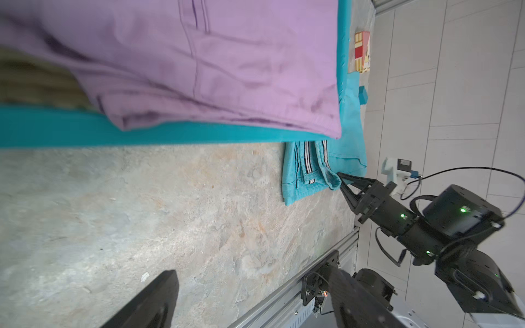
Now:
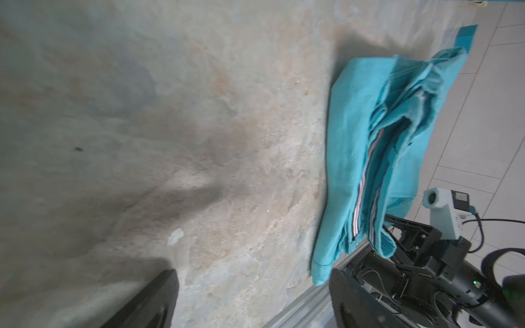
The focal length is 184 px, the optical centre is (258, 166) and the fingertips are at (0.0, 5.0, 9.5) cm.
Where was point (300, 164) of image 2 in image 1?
[220, 221]
